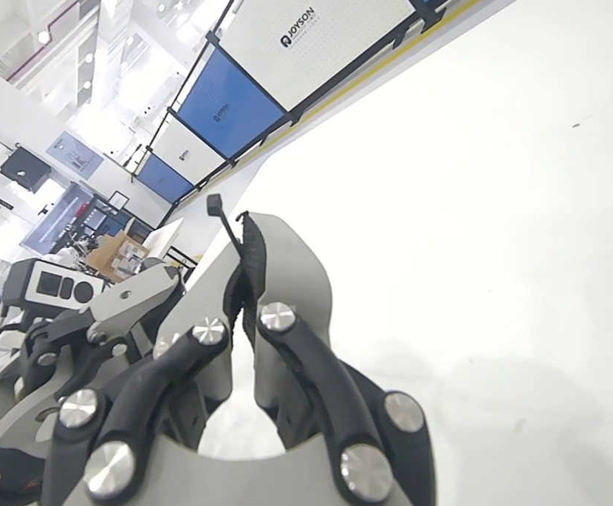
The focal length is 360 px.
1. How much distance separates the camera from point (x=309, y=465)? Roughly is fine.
~0.06 m
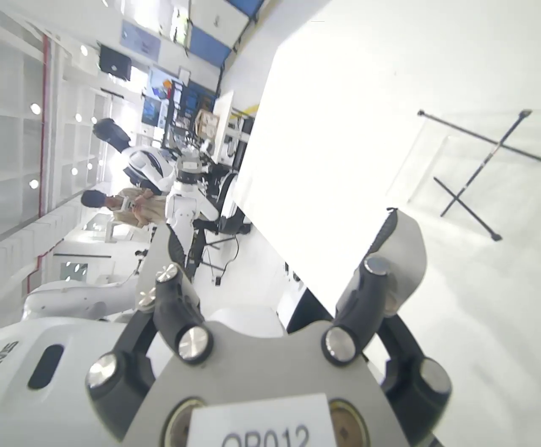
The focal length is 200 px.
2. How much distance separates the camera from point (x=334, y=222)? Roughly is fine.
~0.32 m
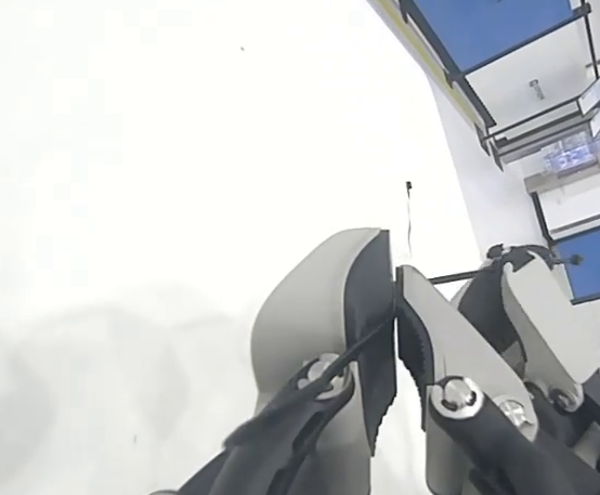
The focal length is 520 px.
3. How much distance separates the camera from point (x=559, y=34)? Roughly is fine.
~2.89 m
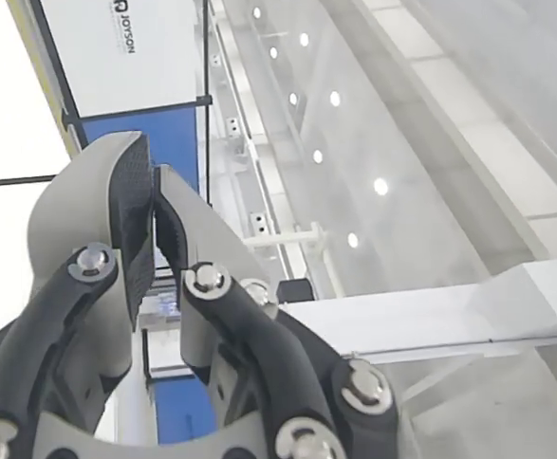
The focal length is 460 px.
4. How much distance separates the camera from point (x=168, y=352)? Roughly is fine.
~4.30 m
